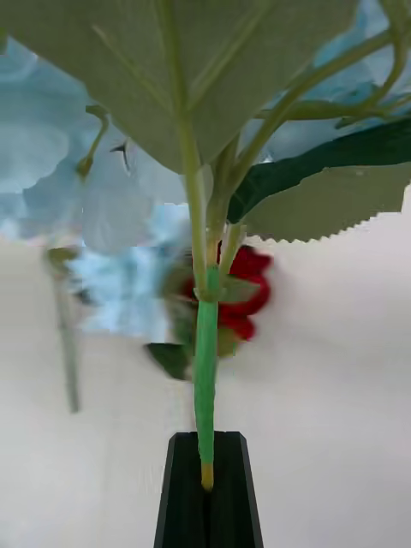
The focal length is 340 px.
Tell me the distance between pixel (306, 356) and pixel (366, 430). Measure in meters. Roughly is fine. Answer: 0.09 m
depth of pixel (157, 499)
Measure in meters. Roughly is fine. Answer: 0.38 m
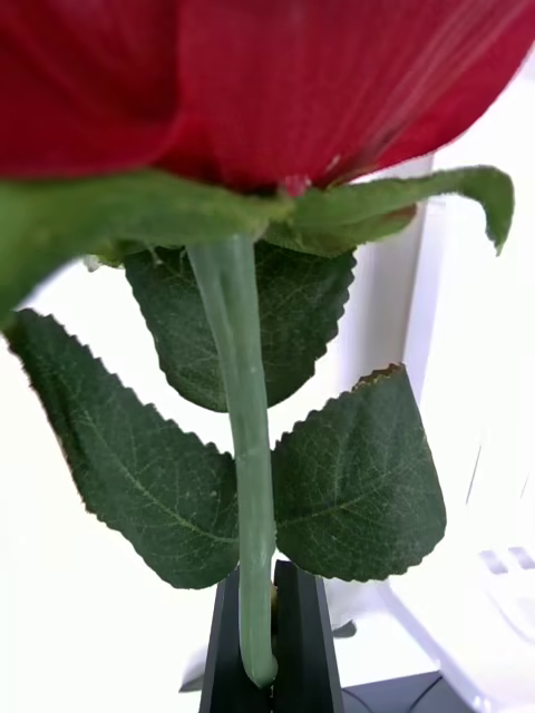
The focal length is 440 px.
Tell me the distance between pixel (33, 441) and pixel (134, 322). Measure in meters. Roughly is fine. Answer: 0.09 m
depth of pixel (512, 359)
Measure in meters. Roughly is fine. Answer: 0.28 m
